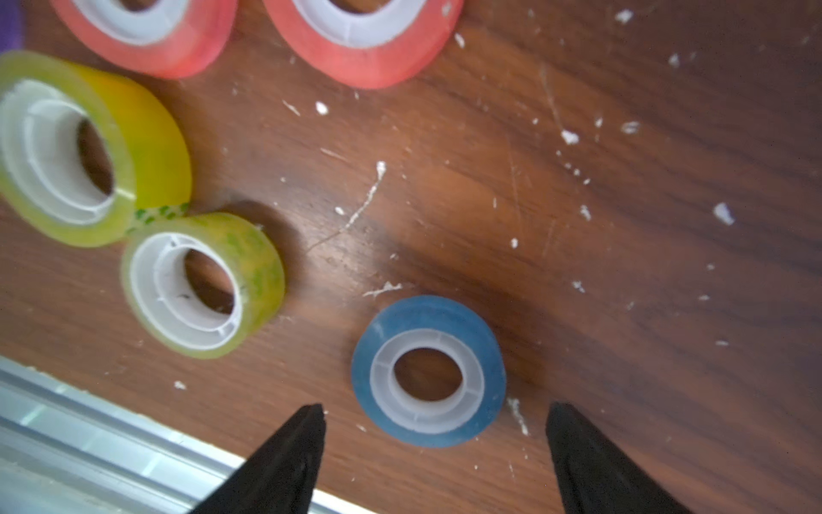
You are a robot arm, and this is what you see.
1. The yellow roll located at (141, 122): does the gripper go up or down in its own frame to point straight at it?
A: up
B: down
A: up
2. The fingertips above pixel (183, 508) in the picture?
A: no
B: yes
B: yes
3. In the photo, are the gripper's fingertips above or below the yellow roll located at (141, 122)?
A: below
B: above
A: below
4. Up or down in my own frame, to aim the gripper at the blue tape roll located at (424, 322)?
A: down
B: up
B: up
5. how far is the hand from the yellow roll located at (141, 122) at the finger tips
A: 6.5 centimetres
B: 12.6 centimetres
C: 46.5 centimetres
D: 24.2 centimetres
B: 12.6 centimetres
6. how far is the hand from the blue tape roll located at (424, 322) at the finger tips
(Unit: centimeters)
3.1 centimetres
